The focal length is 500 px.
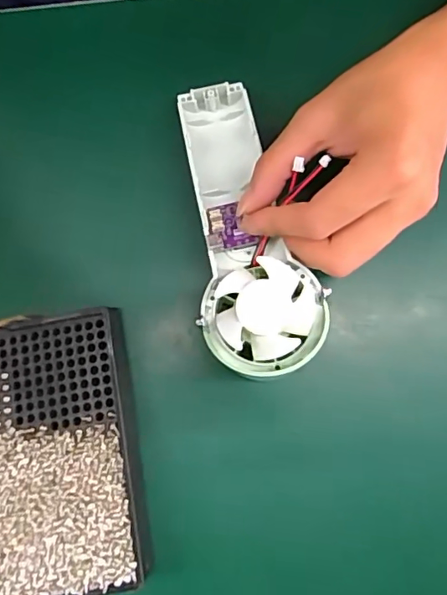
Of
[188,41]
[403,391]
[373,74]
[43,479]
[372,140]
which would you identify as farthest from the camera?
[403,391]

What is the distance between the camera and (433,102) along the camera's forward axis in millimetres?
239

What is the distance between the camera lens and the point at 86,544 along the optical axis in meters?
0.264

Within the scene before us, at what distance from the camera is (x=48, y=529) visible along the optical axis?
0.872 ft

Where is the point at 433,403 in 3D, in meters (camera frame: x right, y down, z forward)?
(0.200, 0.099, 0.487)

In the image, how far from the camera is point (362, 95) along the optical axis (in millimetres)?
238

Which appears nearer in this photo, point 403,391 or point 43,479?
point 43,479

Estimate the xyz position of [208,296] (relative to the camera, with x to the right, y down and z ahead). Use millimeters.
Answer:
(-7, -1, 265)

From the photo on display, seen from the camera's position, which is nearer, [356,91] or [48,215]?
[356,91]

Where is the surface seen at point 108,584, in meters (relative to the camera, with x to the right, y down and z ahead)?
(-0.055, 0.136, 0.264)

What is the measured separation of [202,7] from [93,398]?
258 millimetres

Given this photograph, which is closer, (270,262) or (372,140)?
(372,140)

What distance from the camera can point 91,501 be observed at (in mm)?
268

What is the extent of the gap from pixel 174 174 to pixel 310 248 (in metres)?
0.136

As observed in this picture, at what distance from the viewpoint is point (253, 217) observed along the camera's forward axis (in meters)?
0.261

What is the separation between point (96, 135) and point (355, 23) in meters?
0.194

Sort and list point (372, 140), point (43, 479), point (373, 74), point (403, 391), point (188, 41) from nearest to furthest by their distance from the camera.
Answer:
point (372, 140), point (373, 74), point (43, 479), point (188, 41), point (403, 391)

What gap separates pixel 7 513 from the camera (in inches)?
10.61

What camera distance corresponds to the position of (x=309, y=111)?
24.6 cm

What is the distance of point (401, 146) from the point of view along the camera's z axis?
21.3cm

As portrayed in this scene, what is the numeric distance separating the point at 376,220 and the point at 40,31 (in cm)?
25.9

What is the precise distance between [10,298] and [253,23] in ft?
0.815

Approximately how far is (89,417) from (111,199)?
0.497ft
